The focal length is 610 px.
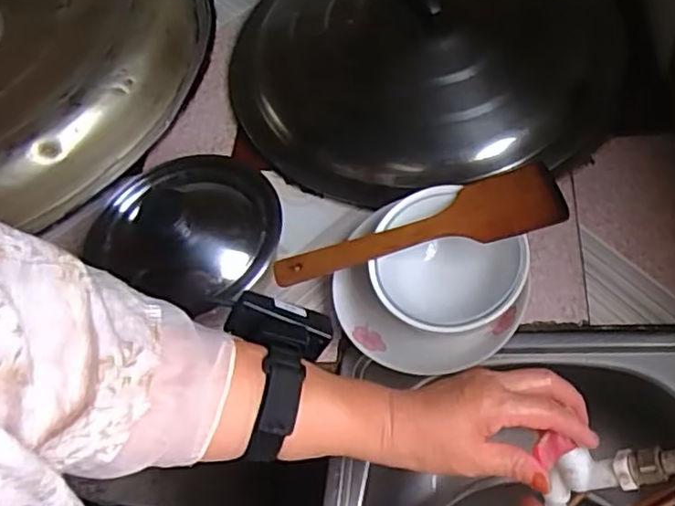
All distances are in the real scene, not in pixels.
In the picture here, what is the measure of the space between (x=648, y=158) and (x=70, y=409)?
1.902 feet

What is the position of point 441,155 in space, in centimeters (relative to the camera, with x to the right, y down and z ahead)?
(11.3, -10.6, 64.6)

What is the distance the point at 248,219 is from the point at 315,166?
128 millimetres

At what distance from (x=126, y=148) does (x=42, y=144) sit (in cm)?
8.3

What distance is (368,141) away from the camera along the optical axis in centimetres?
67.7

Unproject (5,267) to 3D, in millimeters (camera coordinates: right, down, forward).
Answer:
(-155, 4, 336)

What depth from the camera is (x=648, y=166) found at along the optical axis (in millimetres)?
625

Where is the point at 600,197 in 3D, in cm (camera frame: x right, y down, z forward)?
(28.7, -6.0, 62.6)

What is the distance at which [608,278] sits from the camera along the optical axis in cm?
58.5

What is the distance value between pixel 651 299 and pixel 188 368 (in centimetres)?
42.7

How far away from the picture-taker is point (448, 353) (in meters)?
0.578

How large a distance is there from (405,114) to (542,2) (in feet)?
1.041

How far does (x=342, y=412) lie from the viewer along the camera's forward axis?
0.412 metres

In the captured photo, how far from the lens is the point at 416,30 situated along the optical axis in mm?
690

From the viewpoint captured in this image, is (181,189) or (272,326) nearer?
(272,326)

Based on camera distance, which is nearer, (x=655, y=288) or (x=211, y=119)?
(x=655, y=288)

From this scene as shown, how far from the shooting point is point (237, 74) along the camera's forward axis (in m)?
0.820

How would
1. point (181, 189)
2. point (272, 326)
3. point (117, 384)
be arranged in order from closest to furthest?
1. point (117, 384)
2. point (272, 326)
3. point (181, 189)

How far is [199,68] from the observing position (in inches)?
33.38

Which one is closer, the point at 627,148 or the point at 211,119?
the point at 627,148

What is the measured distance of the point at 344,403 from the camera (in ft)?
1.371

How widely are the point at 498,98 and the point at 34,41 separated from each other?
0.588 meters

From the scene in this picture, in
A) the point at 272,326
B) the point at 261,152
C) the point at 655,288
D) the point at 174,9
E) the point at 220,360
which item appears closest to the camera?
the point at 220,360
